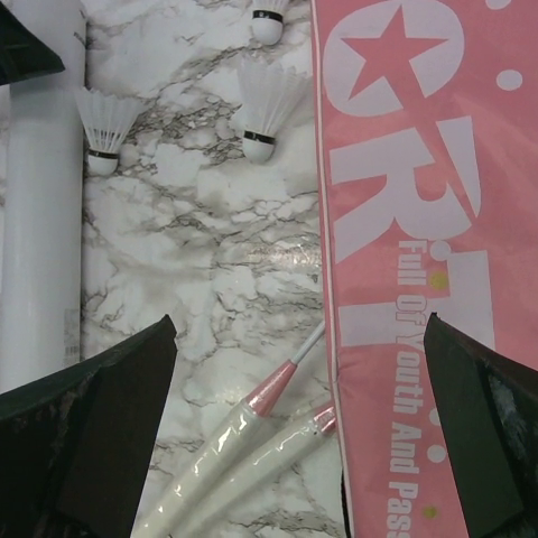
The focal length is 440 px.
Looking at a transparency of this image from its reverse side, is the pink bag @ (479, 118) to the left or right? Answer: left
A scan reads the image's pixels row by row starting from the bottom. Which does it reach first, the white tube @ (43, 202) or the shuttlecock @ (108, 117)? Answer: the white tube
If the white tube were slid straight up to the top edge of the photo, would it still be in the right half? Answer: no
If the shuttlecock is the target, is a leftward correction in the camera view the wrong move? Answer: no
